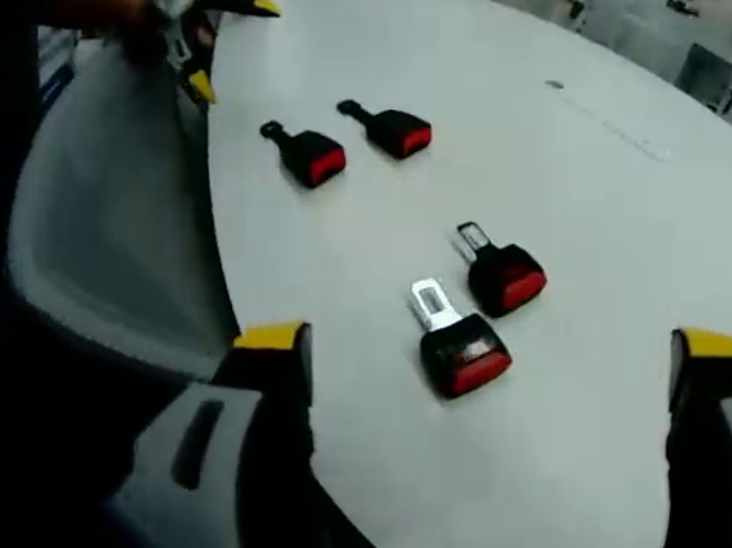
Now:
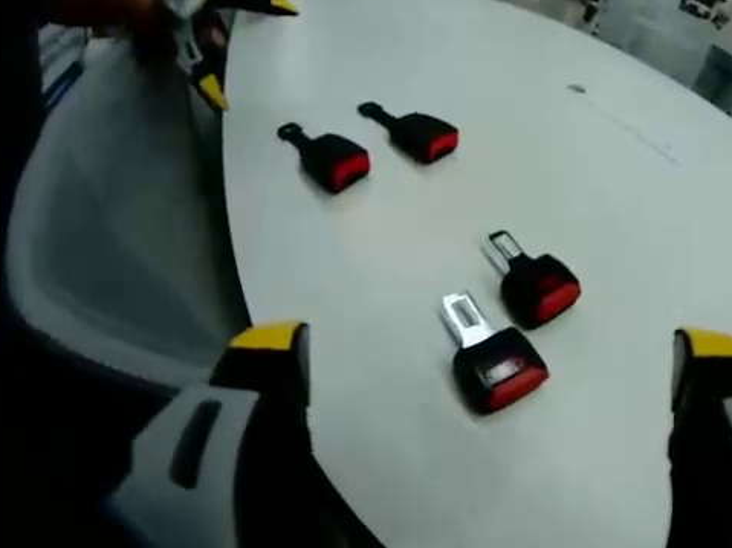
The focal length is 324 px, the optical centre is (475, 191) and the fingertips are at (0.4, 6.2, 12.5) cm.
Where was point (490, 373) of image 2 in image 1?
[455, 358]
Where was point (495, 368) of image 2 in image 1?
[460, 353]
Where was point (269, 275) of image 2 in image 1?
[251, 270]
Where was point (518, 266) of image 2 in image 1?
[485, 255]
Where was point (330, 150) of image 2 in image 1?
[308, 146]
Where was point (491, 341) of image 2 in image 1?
[456, 326]
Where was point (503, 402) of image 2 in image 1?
[468, 386]
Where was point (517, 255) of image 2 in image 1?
[484, 245]
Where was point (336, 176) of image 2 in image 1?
[313, 171]
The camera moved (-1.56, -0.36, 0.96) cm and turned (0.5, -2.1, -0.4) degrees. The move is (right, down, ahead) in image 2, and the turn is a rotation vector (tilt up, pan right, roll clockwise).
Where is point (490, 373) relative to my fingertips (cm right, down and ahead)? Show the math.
In image 1: (455, 358)
Lens distortion: too large to triangulate
Depth by eye ≈ 17.1 cm
Right of the camera ≈ 0.9 cm
Down from the camera ≈ 10.9 cm
Offset = (right, down, depth) - fingertips = (0.9, 10.9, 17.1) - (0.4, 6.2, 12.5) = (0.5, 4.7, 4.6) cm
Between the fingers? no
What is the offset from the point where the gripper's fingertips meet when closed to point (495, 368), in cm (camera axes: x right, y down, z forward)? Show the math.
In image 1: (460, 353)
Lens distortion: too large to triangulate
Depth by eye ≈ 17.3 cm
Right of the camera ≈ 1.2 cm
Down from the camera ≈ 10.6 cm
Offset = (right, down, depth) - fingertips = (1.2, 10.6, 17.3) - (0.4, 6.2, 12.5) = (0.8, 4.4, 4.8) cm
Between the fingers? no
